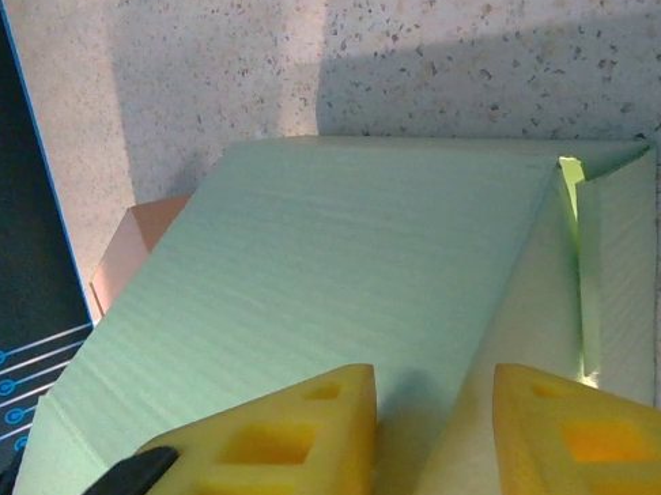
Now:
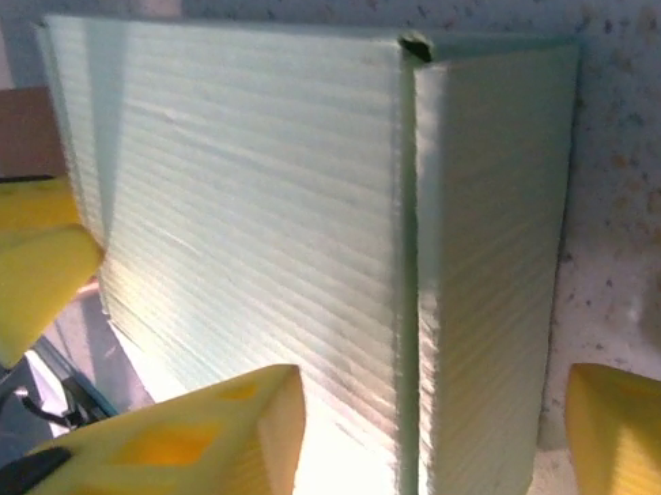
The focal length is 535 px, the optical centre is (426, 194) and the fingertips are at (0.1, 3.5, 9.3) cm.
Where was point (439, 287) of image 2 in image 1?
[599, 318]
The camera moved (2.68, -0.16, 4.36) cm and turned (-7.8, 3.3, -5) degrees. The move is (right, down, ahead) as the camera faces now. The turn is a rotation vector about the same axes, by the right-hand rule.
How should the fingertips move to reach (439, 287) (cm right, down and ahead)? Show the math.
In image 1: (599, 318)
Lens distortion: small
Without the rotation = (599, 318) rotated by (7.8, -3.3, 5) degrees = (554, 254)
Parallax in x = 554 - 439 = 115 px
Pixels from centre = 554 - 426 = 128 px
Depth = (focal length × move right - pixels from centre × move ahead) / parallax = (535 × 2.68 - 128 × 4.36) / 115 = (1433.8 - 558.08) / 115 = 875.72 / 115 = 7.6 cm
Right of the camera = (x - centre x) × depth / focal length = (439 - 426) × 7.6 / 535 = 0.2 cm
Down from the camera = (y - centre y) × depth / focal length = (287 - 194) × 7.6 / 535 = 1.3 cm
From the fingertips = (right, down, depth) - fingertips = (0.2, 1.3, 7.6) - (0.1, 3.5, 9.3) = (0.1, -2.2, -1.7) cm
Between the fingers? no
